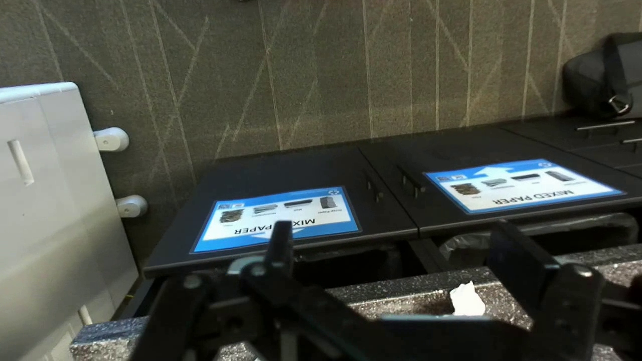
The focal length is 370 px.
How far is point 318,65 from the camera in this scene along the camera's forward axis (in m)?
1.142

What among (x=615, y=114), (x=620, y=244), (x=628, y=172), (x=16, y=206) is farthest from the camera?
(x=615, y=114)

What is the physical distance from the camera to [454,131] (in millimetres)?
1179

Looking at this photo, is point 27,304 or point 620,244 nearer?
point 620,244

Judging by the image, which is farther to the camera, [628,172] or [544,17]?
[544,17]

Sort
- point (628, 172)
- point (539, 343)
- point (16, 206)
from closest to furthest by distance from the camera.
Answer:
point (539, 343) < point (628, 172) < point (16, 206)

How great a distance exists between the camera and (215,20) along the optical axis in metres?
1.076

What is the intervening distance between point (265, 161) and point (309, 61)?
338 mm

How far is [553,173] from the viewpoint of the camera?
767 mm

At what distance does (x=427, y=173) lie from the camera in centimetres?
84.7

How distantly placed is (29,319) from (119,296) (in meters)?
0.395

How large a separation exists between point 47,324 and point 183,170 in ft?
1.837

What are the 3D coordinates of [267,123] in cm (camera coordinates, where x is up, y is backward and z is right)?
(19.5, -119.9, -18.0)

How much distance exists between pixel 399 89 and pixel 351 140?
224mm

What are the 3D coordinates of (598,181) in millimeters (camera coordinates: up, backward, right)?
(3, -702, 527)

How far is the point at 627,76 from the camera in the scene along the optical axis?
1.037 metres

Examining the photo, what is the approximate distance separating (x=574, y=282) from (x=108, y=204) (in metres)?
1.352

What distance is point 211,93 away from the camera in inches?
45.39

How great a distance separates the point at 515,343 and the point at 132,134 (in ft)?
4.254

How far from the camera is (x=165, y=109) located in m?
1.163

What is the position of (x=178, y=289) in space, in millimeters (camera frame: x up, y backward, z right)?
(-30, -104, -40)

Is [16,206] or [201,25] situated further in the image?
[201,25]

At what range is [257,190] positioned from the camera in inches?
34.36
